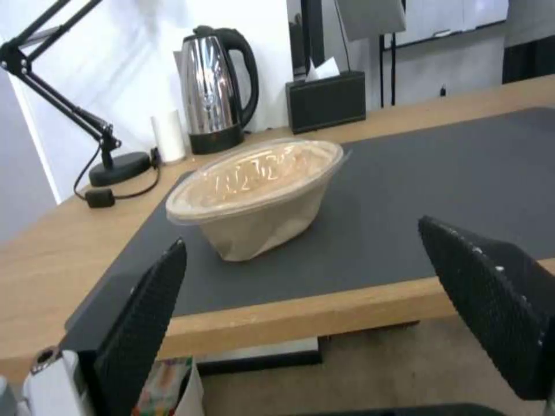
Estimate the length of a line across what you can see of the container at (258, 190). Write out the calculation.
Real span ≈ 13.1 cm
Opposite edges: (238, 150), (284, 241)
Span in the image = √((284 - 238)² + (241 - 150)²) = 102 px
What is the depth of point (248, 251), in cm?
30.3
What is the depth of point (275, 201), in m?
0.259
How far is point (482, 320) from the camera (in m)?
0.083
